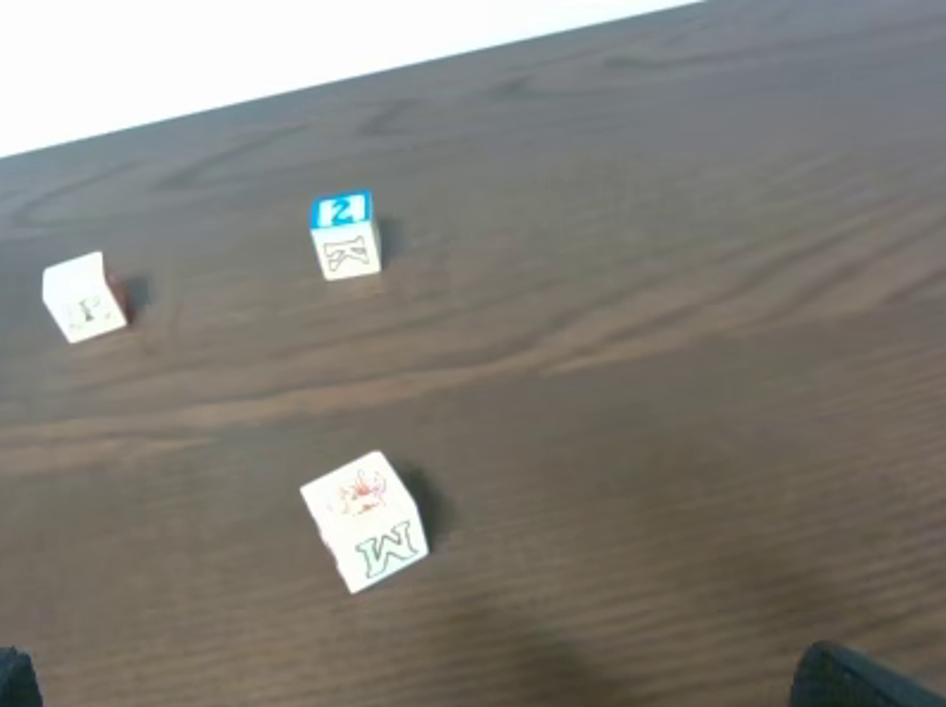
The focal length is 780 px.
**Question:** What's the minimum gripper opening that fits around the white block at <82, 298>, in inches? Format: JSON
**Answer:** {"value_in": 1.3}

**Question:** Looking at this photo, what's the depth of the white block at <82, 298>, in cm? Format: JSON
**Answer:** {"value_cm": 37.6}

